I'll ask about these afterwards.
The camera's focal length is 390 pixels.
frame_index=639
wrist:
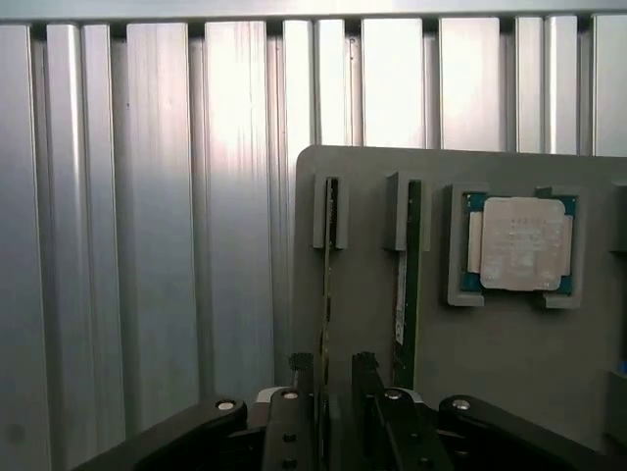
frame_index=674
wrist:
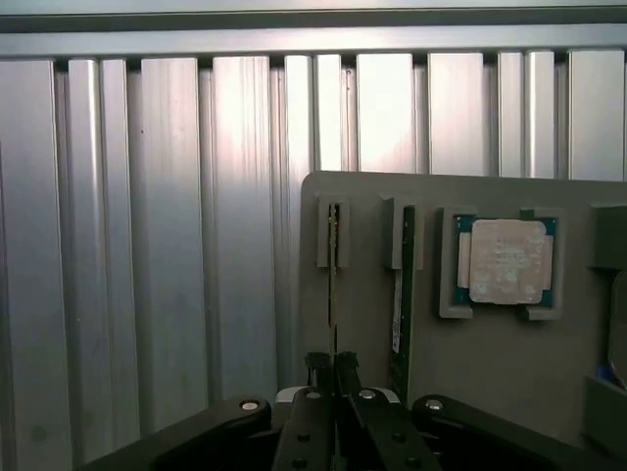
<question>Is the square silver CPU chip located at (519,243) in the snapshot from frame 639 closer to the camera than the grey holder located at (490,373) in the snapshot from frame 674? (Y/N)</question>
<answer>Y</answer>
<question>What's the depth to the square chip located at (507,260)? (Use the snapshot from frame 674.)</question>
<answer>19.5 centimeters</answer>
